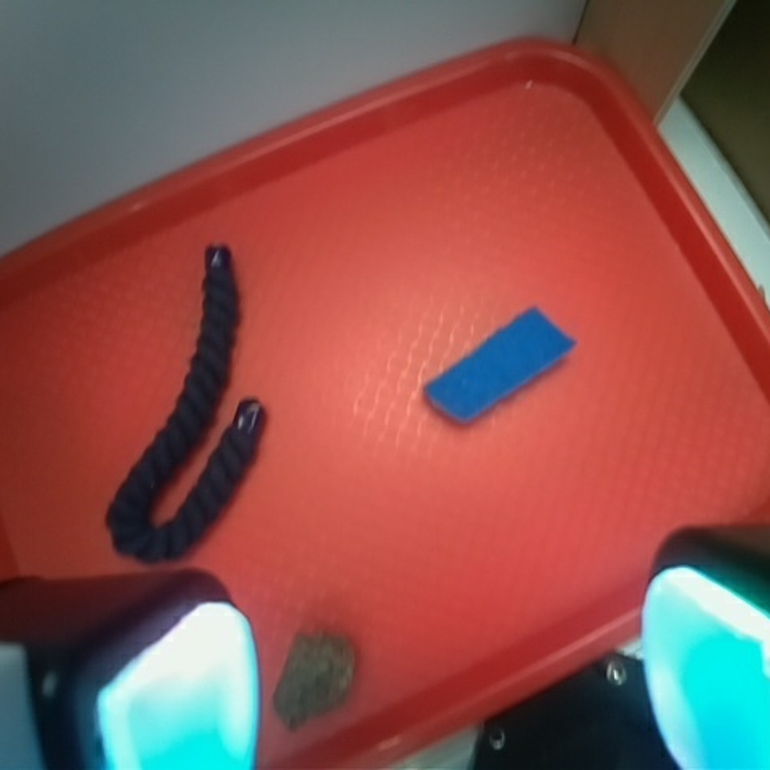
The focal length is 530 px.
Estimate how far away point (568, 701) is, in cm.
22.8
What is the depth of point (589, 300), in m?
0.277
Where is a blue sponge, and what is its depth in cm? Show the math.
Pixel: (525, 345)
Edges: (439, 408), (556, 326)
Size in the image = √((556 − 439)² + (408 − 326)²) = 143 px
True size ≈ 7.1 cm
Depth = focal length × true size ÷ size in the image = 530 × 7.1 ÷ 143 = 26.3 cm
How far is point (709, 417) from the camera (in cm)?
27.0
